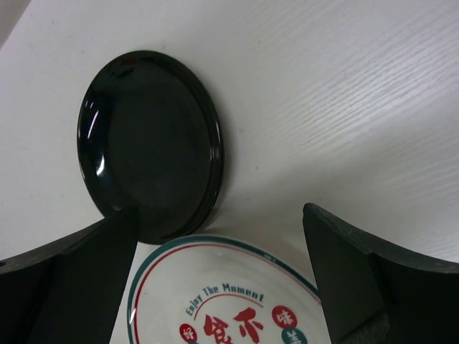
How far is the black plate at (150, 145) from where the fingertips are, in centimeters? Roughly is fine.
I'd put it at 11 centimeters.
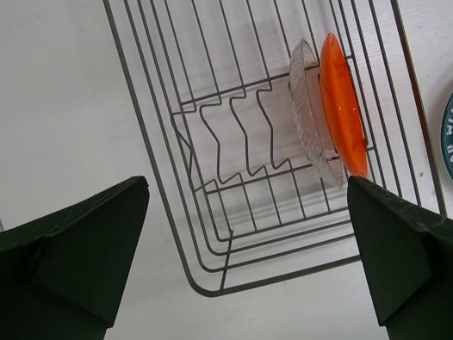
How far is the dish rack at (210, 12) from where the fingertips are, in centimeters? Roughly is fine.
I'd put it at 31 centimeters.
